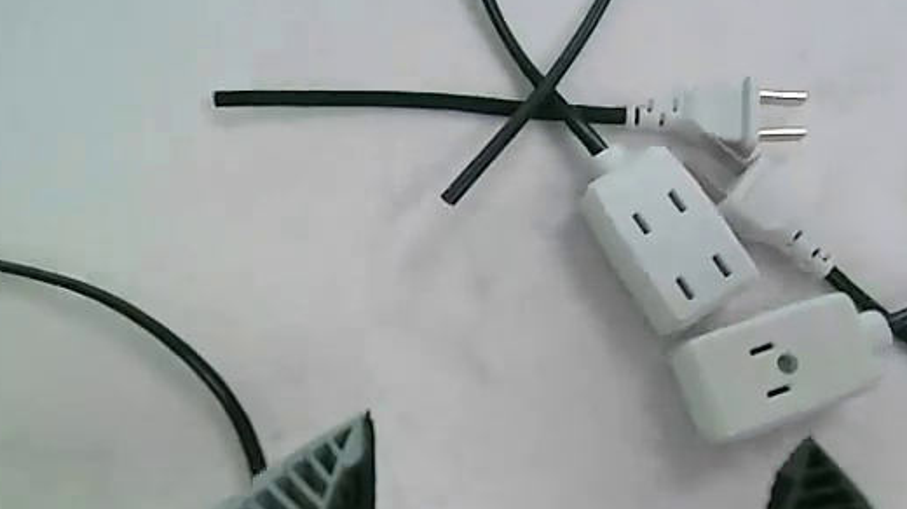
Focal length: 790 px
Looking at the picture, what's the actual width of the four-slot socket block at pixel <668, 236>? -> 3.3 centimeters
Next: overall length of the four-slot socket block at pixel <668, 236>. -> 5.3 centimeters
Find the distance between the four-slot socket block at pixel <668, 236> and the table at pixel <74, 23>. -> 20.5 centimeters
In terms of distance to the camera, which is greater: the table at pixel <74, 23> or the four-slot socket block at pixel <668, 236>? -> The table
